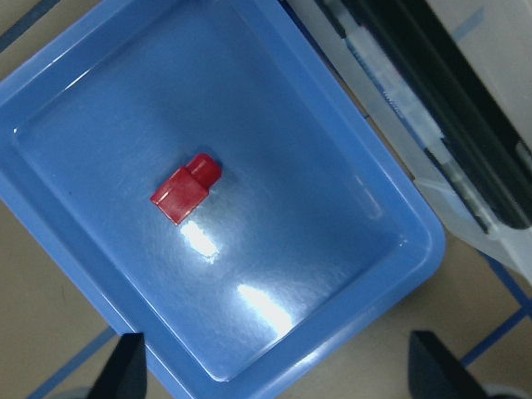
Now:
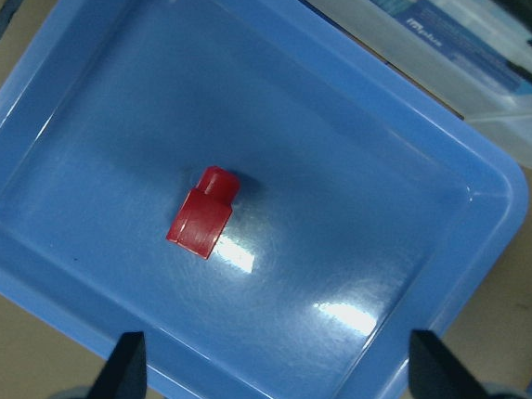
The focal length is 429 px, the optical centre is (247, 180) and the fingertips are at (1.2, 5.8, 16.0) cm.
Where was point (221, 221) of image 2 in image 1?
[197, 200]
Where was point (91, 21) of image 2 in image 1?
[146, 6]
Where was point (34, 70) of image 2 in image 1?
[90, 30]
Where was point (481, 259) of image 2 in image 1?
[392, 292]
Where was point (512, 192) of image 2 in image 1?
[432, 248]
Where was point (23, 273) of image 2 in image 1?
[26, 190]
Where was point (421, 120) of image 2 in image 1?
[380, 171]
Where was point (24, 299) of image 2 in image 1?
[21, 211]
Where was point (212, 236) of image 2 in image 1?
[186, 208]
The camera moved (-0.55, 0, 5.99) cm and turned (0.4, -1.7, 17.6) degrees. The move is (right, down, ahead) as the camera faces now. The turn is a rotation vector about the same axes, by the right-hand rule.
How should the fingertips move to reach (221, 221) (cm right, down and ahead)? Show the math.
Same point in image 1: (197, 200)
Lens distortion: small
Corrected for the turn = (197, 200) rotated by (-0.4, 1.7, -17.6) degrees = (218, 215)
Shift in y = 215 - 221 = -6 px, too small to triangulate
Estimated depth: about 27.8 cm
Right of the camera = (x - centre x) * depth / focal length = (221 - 247) * 27.8 / 429 = -1.7 cm
Down from the camera = (y - centre y) * depth / focal length = (221 - 180) * 27.8 / 429 = 2.7 cm
Offset = (right, down, depth) - fingertips = (-1.7, 2.7, 27.8) - (1.2, 5.8, 16.0) = (-2.9, -3.1, 11.8) cm
Would closing now pinch that exact spot? no
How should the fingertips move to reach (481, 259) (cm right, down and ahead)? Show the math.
Same point in image 1: (392, 292)
Lens distortion: small
Corrected for the turn = (392, 292) rotated by (-0.4, 1.7, -17.6) degrees = (434, 245)
Shift in x = 434 - 481 = -47 px
Pixels from centre = 434 - 247 = 187 px
Depth = (focal length * move right - pixels from centre * move ahead) / shift = (429 * (-0.55) - 187 * 5.99) / (-47) = (-235.95 - 1120.13) / (-47) = -1356.08 / (-47) = 28.9 cm
Right of the camera = (x - centre x) * depth / focal length = (481 - 247) * 28.9 / 429 = 15.8 cm
Down from the camera = (y - centre y) * depth / focal length = (259 - 180) * 28.9 / 429 = 5.3 cm
Offset = (right, down, depth) - fingertips = (15.8, 5.3, 28.9) - (1.2, 5.8, 16.0) = (14.6, -0.5, 12.9) cm
Would closing now pinch that exact spot? no
